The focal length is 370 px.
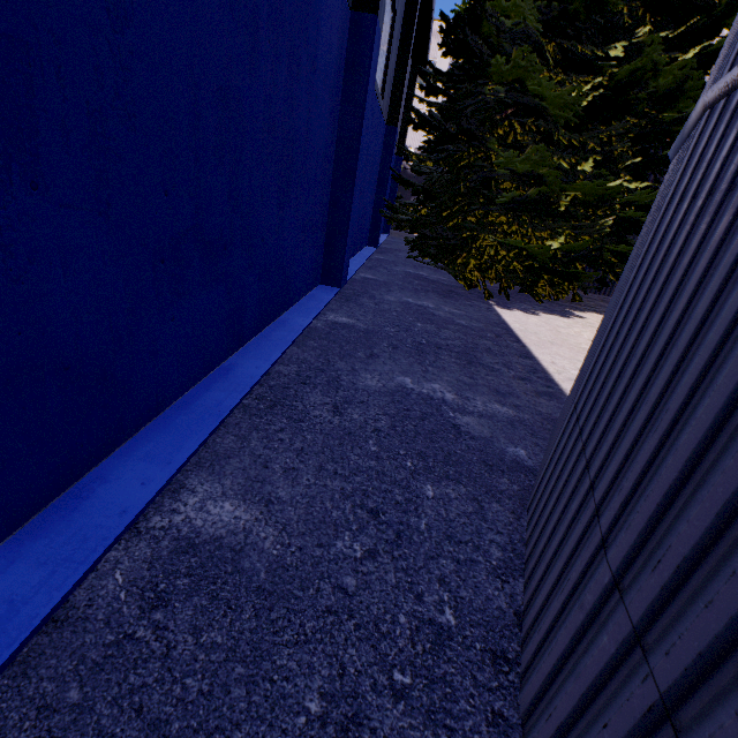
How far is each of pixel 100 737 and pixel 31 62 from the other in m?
2.84

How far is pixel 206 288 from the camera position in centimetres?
358

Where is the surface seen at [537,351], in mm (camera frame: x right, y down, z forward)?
(3194, -338, 6977)

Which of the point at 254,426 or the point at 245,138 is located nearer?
the point at 254,426

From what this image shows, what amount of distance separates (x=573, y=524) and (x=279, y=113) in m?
5.13

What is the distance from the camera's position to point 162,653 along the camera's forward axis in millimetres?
1690

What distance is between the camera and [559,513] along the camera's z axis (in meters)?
2.10

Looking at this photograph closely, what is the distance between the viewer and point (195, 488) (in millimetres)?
2596

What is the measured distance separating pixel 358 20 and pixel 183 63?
600 centimetres

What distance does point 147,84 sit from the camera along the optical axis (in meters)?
2.33

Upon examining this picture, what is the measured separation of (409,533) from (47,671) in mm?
1924

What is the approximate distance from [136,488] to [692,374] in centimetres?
299

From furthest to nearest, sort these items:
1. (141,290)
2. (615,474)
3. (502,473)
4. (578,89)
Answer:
(578,89) → (502,473) → (141,290) → (615,474)

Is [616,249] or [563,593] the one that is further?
[616,249]

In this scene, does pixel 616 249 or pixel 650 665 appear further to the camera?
pixel 616 249

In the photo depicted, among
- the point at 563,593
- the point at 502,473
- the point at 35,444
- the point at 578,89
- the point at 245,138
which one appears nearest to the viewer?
the point at 563,593

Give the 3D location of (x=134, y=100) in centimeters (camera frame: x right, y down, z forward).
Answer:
(-144, -164, 226)

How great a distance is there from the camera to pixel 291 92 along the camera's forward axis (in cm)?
470

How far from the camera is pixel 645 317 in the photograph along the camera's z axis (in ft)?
5.90

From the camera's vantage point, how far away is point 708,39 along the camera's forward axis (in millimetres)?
10320

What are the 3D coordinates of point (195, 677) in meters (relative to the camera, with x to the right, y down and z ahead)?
(-0.77, 1.36, 1.63)

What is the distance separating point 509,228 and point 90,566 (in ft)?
35.5

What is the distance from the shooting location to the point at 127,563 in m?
2.04
